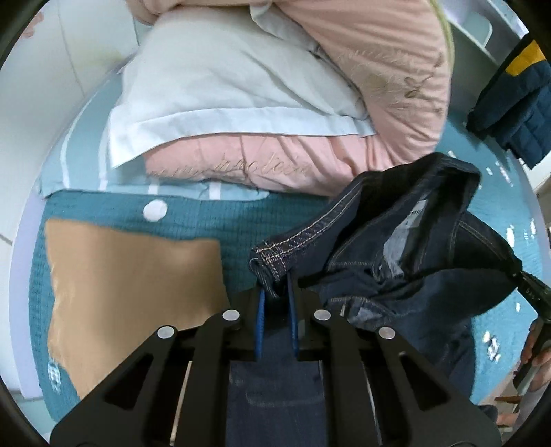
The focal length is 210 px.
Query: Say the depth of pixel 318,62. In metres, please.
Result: 0.201
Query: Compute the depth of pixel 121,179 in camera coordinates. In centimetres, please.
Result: 27.9
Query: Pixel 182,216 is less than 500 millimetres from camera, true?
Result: yes
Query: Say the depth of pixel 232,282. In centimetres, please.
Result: 26.7
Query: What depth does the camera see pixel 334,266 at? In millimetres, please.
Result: 145
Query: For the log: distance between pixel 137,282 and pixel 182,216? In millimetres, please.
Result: 150
